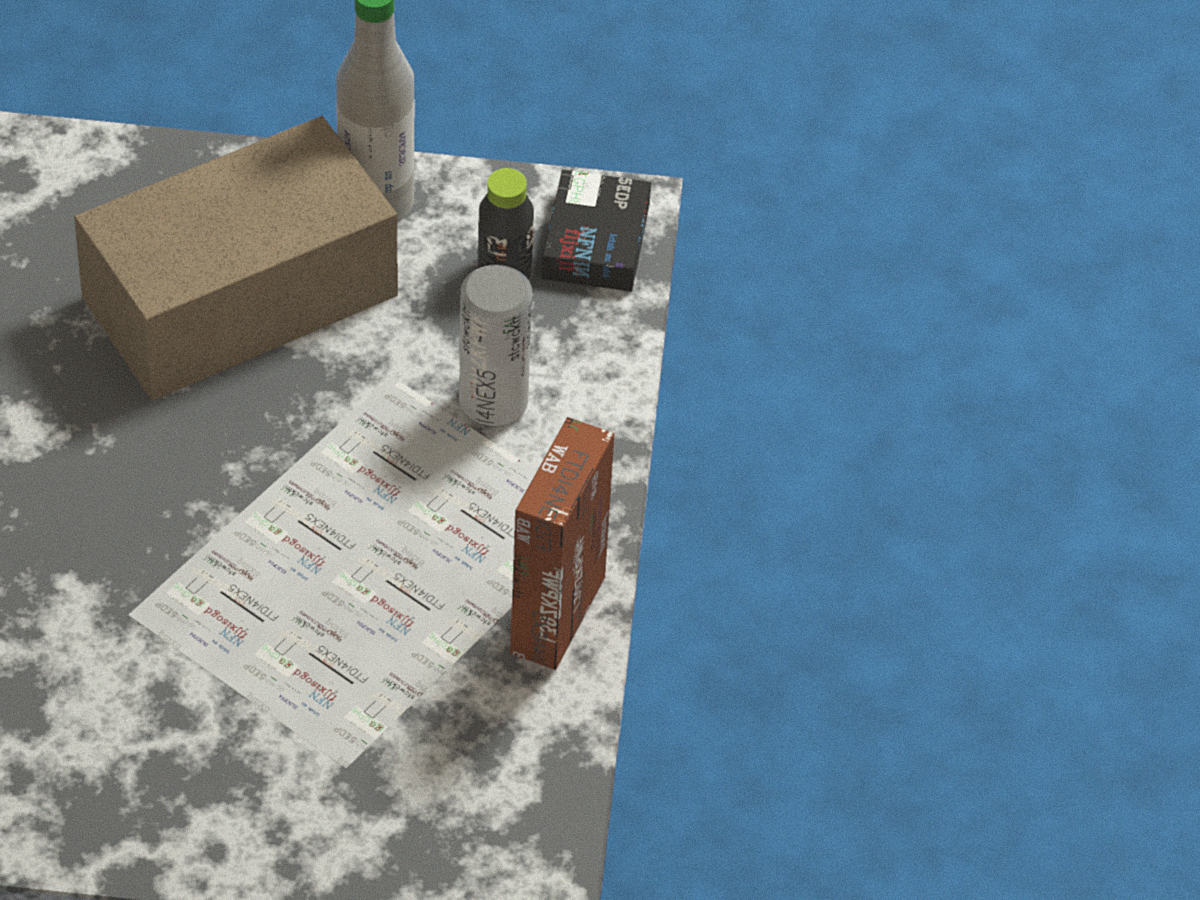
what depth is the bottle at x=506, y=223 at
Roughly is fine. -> 10 feet
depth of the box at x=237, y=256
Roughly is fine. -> 10 feet
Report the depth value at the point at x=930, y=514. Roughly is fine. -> 14 feet
